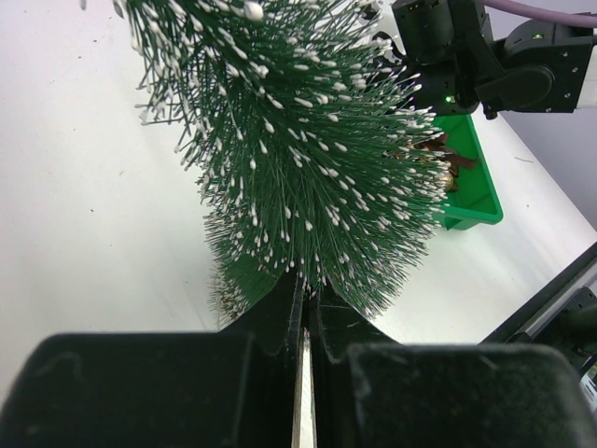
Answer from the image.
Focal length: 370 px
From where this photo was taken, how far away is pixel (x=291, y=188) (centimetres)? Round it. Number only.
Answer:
11
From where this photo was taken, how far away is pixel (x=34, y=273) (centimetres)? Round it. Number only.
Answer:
34
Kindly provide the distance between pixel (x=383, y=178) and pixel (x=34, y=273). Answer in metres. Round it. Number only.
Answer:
0.37
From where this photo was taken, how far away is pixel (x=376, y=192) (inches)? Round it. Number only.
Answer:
5
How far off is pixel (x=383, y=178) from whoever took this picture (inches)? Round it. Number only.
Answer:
5
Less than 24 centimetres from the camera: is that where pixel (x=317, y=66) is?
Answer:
Yep.
